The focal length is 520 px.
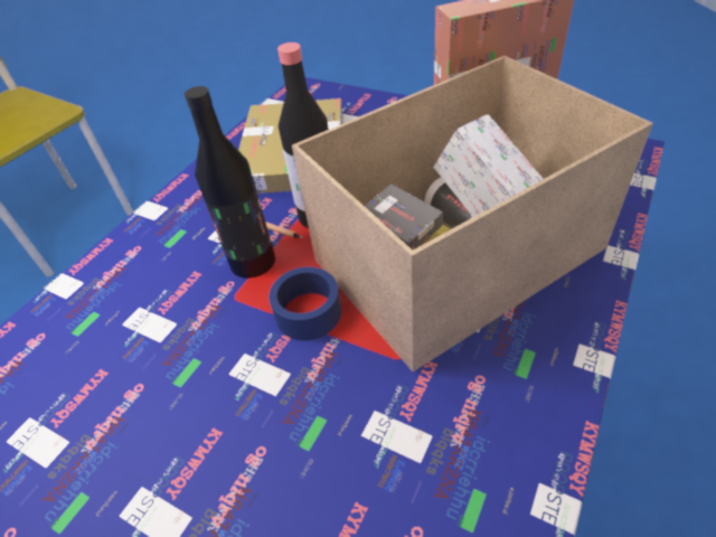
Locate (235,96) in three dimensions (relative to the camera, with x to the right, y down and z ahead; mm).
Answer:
(-640, -897, 2696)

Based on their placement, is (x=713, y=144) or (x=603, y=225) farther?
(x=713, y=144)

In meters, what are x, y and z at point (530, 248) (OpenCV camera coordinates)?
(0.223, -0.025, 0.666)

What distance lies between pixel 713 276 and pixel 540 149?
116.9cm

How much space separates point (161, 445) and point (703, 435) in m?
1.293

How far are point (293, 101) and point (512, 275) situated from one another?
392 mm

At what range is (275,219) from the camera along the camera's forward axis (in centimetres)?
92.4

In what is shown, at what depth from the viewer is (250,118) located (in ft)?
3.584

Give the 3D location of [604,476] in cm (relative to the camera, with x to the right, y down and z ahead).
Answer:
(59.3, 49.8, 124.0)

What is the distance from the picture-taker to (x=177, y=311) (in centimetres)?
79.5

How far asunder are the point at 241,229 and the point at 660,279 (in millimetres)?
1436

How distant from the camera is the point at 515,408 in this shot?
639 millimetres

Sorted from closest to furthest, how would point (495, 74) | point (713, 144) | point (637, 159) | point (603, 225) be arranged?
point (637, 159)
point (603, 225)
point (495, 74)
point (713, 144)

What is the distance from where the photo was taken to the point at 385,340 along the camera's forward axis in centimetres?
72.4

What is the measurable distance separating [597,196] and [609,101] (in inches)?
78.53

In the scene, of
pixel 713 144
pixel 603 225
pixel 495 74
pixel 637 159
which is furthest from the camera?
pixel 713 144

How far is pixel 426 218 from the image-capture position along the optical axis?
0.689 meters

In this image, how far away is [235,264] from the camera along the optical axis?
2.657ft

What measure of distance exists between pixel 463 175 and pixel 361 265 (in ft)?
0.691

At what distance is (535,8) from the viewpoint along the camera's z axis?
77.0 cm

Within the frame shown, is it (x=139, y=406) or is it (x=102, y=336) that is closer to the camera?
(x=139, y=406)

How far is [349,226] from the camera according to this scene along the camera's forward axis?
639mm

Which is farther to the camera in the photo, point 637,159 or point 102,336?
point 102,336
